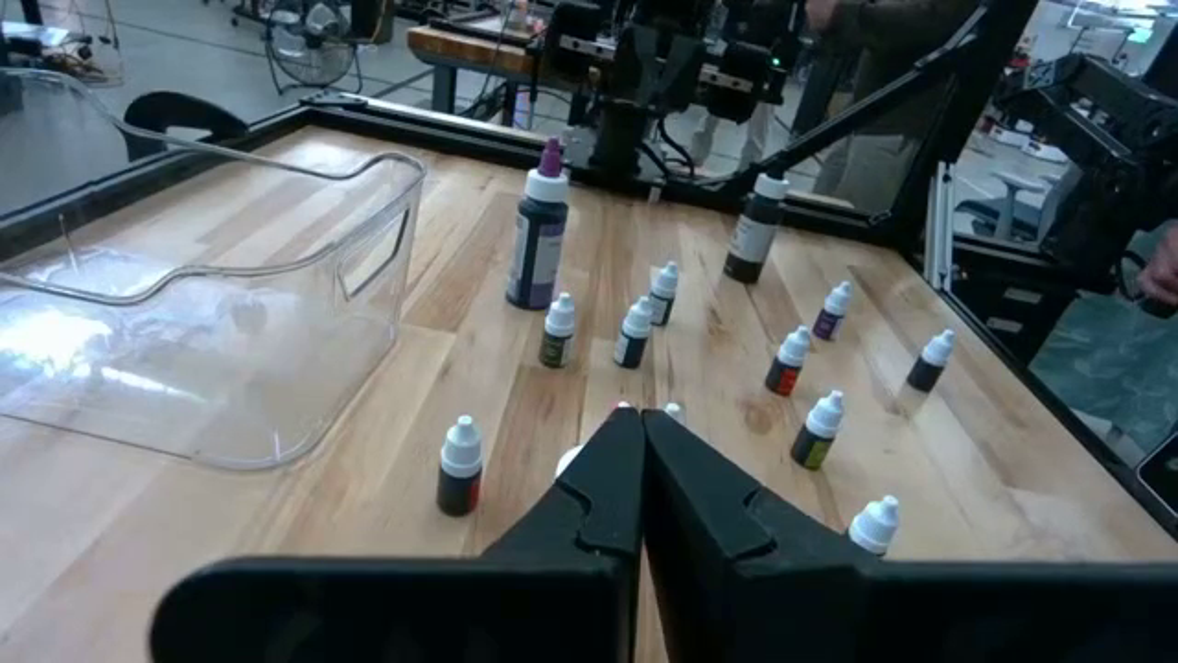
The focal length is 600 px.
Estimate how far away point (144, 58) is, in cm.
342.7
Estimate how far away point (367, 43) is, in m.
3.790
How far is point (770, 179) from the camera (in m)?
0.519
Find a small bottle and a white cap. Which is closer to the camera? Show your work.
Small bottle: at (755, 232), depth ≈ 52.9 cm
White cap: at (464, 439), depth ≈ 25.0 cm
Depths: 25.0 < 52.9
Closer: white cap
